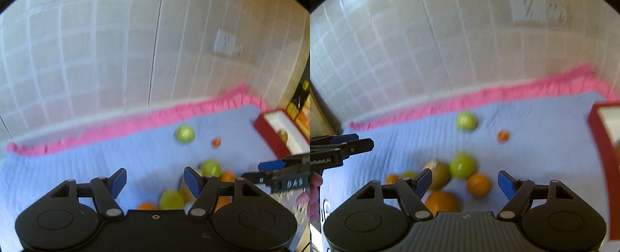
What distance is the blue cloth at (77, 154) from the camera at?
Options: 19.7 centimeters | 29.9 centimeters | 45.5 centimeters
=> 29.9 centimeters
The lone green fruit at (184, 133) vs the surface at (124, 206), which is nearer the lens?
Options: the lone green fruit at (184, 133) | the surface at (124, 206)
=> the surface at (124, 206)
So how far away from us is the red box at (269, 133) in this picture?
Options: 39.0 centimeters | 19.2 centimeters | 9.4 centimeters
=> 39.0 centimeters
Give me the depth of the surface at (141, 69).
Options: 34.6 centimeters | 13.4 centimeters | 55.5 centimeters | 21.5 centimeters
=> 34.6 centimeters
